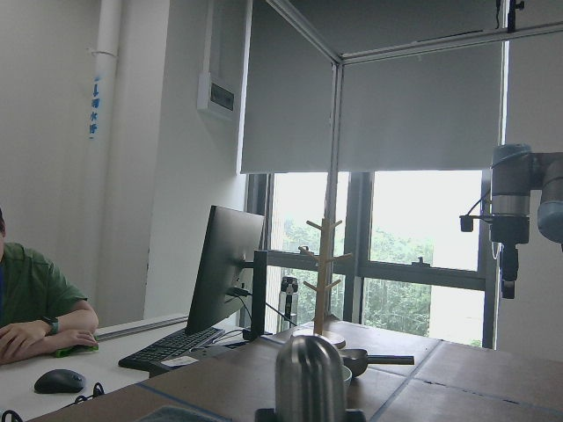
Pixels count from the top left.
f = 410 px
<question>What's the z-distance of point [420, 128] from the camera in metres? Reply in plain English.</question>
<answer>In camera coordinates, point [420, 128] has a depth of 2.49 m.</answer>
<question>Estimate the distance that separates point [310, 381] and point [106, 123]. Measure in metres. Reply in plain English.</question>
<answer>As the crow flies, point [310, 381] to point [106, 123] is 2.63 m.</answer>
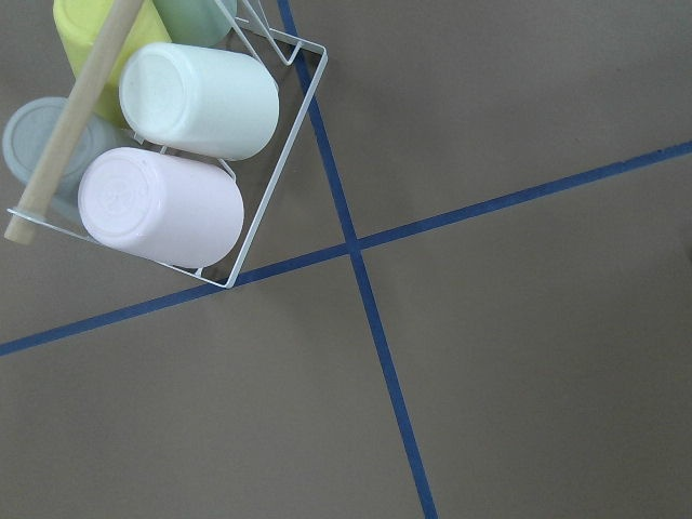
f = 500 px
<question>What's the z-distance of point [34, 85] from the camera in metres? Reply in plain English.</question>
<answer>In camera coordinates, point [34, 85] has a depth of 0.48 m.</answer>
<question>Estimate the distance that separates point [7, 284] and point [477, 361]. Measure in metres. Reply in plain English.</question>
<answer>As the crow flies, point [7, 284] to point [477, 361] is 0.42 m.</answer>
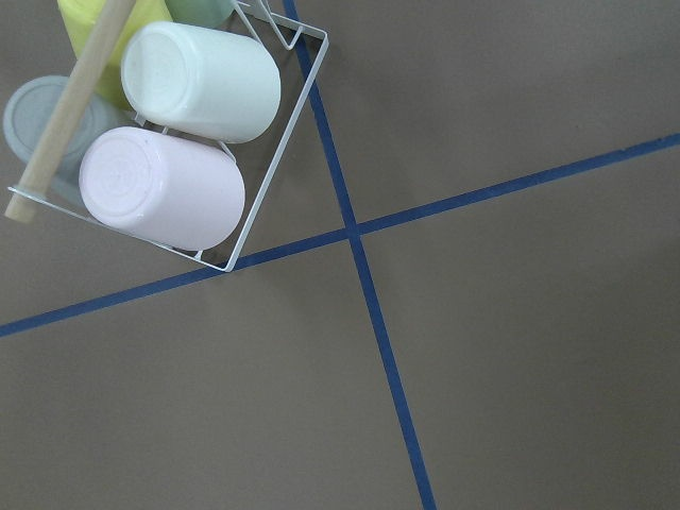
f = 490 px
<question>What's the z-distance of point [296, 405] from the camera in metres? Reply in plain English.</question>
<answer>In camera coordinates, point [296, 405] has a depth of 0.41 m.</answer>
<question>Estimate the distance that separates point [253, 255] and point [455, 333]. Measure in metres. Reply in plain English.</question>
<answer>As the crow flies, point [253, 255] to point [455, 333] is 0.18 m.</answer>
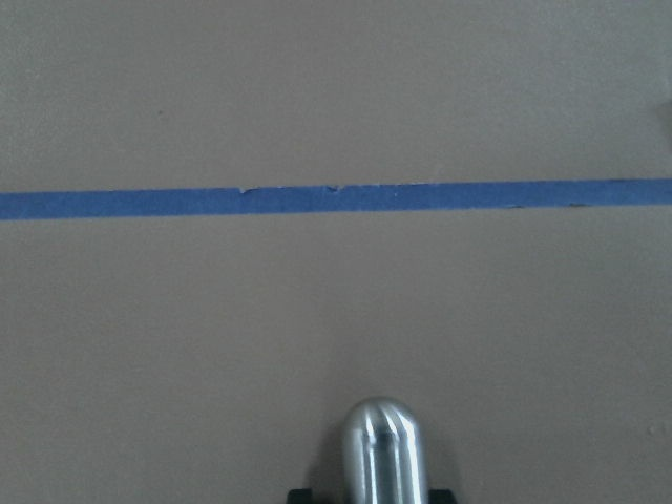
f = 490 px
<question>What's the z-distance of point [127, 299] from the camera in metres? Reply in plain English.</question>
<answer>In camera coordinates, point [127, 299] has a depth of 0.17 m.</answer>
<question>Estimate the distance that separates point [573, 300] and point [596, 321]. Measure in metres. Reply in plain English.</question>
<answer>As the crow flies, point [573, 300] to point [596, 321] is 0.01 m.</answer>
